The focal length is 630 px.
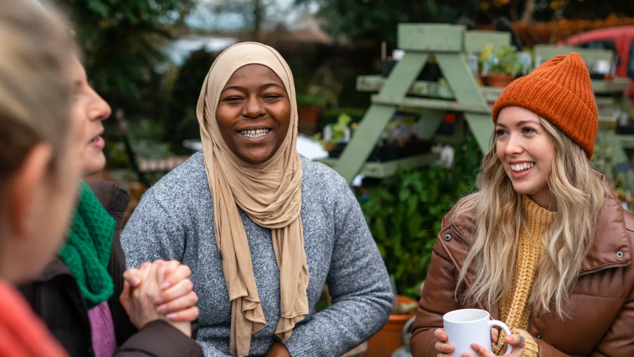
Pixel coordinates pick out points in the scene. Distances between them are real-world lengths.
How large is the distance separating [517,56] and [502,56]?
160 mm

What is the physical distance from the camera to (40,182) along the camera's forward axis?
2.56 ft

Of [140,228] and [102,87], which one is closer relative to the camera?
[140,228]

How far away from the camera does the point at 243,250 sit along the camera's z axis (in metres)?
2.23

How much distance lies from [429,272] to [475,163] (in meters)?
1.92

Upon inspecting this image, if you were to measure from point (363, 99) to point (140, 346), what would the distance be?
9.90 m

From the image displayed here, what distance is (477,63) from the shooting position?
4.18 meters

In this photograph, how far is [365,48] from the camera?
13.1 metres

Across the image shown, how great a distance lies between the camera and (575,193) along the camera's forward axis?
2.05 metres

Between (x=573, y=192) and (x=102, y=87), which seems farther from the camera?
(x=102, y=87)

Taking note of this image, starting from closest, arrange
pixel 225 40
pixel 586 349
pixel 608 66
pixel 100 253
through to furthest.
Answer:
pixel 100 253 < pixel 586 349 < pixel 608 66 < pixel 225 40

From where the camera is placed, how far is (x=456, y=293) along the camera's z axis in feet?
7.32

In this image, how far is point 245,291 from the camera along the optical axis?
2197 mm

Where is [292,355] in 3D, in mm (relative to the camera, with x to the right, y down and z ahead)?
(-85, 627, 2240)

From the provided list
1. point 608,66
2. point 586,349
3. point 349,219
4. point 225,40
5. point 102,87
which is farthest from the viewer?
point 225,40

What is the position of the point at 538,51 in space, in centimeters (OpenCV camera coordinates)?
(174, -100, 497)

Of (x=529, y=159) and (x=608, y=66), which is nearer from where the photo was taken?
(x=529, y=159)

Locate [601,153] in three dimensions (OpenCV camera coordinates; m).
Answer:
(2.08, -0.18, 4.62)

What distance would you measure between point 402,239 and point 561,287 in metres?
2.16

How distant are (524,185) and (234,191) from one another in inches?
39.8

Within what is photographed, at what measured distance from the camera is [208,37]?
52.1 feet

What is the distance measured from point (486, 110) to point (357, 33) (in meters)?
6.75

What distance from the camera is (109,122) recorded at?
846 cm
